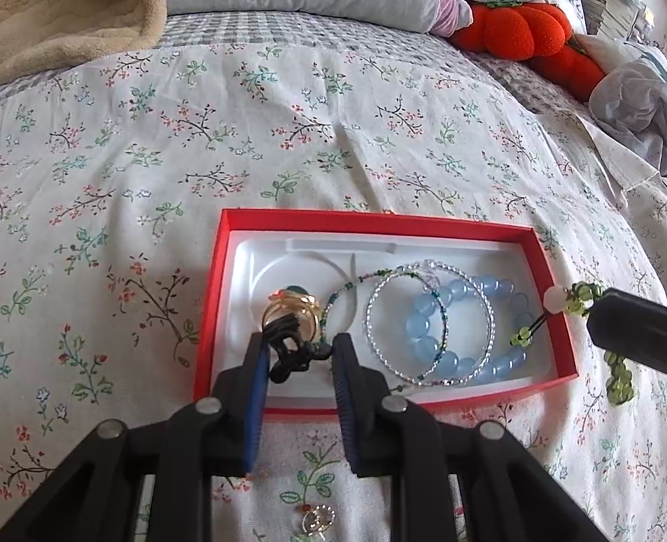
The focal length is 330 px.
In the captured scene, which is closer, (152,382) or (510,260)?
(152,382)

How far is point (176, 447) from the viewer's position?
5.9 cm

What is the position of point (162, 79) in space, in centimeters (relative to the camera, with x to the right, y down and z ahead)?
(-17.6, -20.4, 26.7)

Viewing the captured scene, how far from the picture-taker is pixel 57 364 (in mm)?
132

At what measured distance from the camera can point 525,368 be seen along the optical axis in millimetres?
140

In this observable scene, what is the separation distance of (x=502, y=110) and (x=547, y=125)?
139 mm

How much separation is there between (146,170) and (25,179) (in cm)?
14.4

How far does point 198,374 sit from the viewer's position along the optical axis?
10.9 cm

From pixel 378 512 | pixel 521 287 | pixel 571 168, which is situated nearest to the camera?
pixel 378 512

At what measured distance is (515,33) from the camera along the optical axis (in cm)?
48.9

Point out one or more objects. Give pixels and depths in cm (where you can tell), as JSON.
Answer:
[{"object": "gold ring", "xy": [289, 308]}, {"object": "blue bead bracelet", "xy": [450, 331]}, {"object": "small ring", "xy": [315, 519]}, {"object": "floral bedspread", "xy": [259, 140], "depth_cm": 28.3}, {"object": "dark knotted cord", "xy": [289, 355]}]

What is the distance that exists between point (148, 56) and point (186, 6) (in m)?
0.29

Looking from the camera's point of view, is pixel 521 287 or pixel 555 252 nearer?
pixel 521 287

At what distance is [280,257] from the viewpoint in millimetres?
161

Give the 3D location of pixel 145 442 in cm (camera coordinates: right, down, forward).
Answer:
(-4.5, 4.3, 6.2)

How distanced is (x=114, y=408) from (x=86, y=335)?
0.05 m

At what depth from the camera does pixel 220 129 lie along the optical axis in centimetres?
28.0

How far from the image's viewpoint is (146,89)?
0.26m
